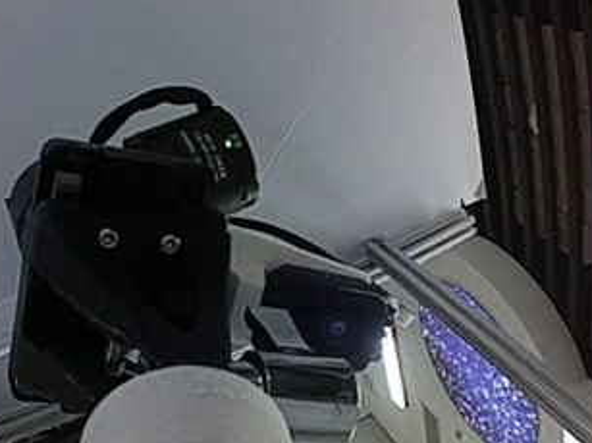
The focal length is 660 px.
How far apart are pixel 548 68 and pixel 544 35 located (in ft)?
0.421

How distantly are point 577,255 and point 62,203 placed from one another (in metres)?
2.719

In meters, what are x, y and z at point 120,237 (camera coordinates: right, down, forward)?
(-0.056, 0.006, 0.205)

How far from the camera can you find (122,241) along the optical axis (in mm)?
205

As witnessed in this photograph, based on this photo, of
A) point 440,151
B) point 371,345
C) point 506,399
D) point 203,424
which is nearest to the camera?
point 203,424

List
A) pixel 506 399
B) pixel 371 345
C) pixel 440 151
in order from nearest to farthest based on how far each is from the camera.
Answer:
pixel 371 345 < pixel 440 151 < pixel 506 399

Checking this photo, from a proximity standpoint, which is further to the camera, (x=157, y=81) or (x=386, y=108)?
(x=386, y=108)

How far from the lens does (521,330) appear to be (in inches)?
111.52

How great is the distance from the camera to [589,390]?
2.732 m

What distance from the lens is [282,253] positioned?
0.878 feet

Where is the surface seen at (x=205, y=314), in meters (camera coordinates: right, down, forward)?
(-0.025, 0.027, 0.185)

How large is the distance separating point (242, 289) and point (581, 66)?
7.303 ft

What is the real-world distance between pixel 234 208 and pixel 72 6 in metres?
0.484

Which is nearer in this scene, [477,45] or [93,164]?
[93,164]

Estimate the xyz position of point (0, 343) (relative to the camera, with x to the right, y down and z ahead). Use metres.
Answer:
(-0.282, 0.124, 0.587)

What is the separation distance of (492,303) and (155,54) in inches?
99.86

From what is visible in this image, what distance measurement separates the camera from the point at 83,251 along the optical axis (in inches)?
7.42

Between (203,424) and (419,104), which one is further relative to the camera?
(419,104)

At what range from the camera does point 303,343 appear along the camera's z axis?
0.843 feet

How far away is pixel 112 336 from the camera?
0.170 meters

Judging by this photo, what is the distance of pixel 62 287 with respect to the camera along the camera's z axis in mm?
184

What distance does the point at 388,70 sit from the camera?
884 mm

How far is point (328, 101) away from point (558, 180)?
1.965 metres
